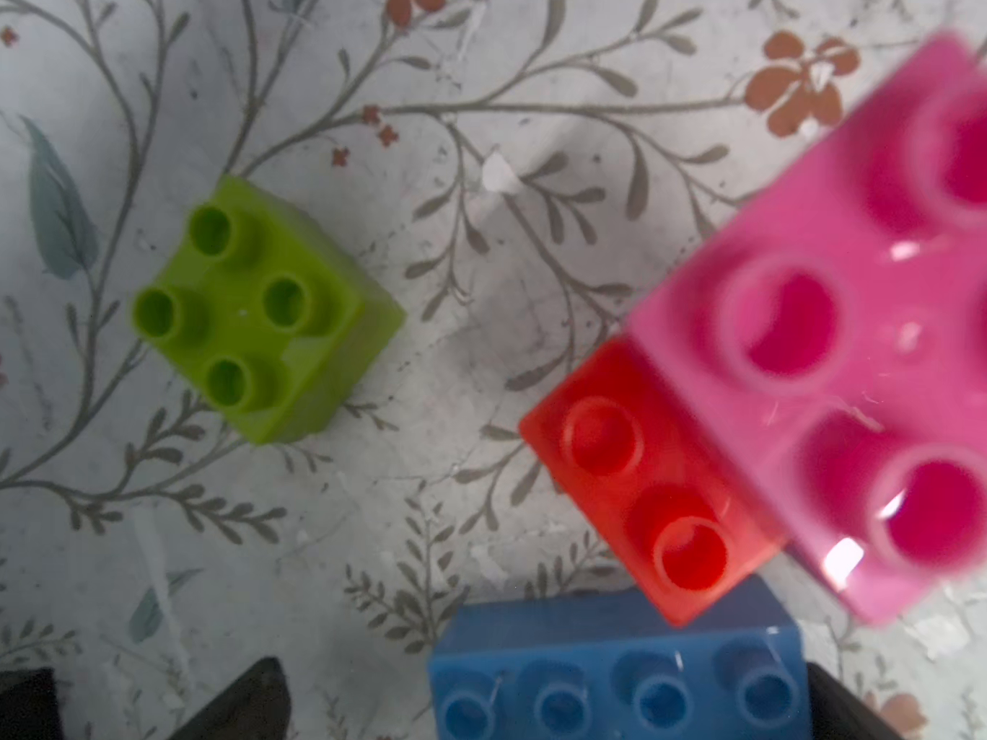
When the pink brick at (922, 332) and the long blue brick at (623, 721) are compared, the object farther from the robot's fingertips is the pink brick.
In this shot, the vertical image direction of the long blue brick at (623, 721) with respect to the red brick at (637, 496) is down.
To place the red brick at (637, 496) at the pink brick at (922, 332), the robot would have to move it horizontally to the right in the image.
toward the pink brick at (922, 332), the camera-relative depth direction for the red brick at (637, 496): closer
